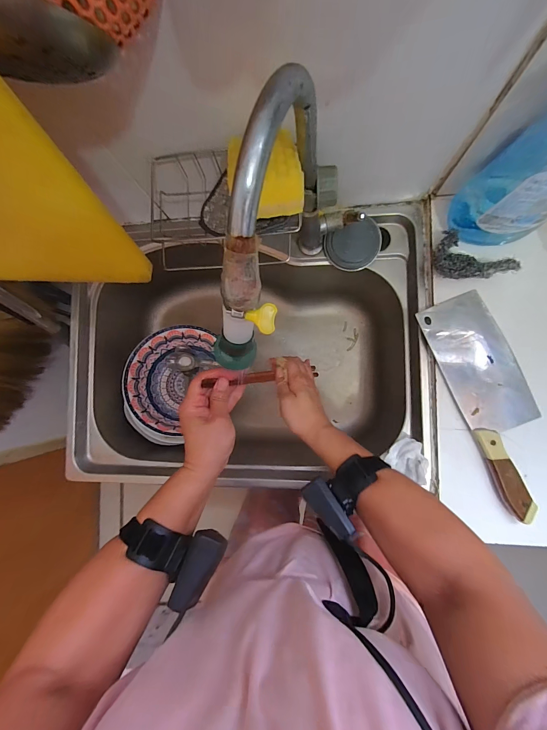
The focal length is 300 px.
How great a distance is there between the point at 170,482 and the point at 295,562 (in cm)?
20.2

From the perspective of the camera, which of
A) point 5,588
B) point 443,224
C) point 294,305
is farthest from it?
point 5,588

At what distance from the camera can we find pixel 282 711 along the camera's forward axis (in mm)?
182

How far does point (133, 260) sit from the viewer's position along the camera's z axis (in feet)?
0.92

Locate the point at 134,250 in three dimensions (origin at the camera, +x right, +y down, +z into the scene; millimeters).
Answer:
(-128, -105, 279)

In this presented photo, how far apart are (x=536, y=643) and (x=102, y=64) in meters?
0.48

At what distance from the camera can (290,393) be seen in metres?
0.41

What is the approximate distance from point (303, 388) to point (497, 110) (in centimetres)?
35.5

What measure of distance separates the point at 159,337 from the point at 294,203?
1.298 feet

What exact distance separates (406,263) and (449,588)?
1.342 ft

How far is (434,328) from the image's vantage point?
1.408 feet

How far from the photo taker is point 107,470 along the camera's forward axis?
1.715 feet

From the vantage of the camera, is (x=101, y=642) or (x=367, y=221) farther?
(x=367, y=221)

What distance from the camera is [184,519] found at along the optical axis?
1.032ft

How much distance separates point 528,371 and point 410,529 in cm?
71.6

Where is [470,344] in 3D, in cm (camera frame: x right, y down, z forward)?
(27.2, -2.9, 41.9)

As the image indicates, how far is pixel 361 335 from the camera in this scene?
2.049 feet

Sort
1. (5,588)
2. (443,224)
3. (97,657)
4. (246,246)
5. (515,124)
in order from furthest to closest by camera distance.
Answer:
1. (5,588)
2. (443,224)
3. (515,124)
4. (97,657)
5. (246,246)

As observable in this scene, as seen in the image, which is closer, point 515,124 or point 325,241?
point 515,124

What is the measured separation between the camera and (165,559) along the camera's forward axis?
11.60 inches

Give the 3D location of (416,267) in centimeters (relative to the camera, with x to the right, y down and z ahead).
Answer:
(21.5, -14.7, 45.5)

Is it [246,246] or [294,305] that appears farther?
[294,305]

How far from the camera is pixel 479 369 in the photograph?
16.44 inches
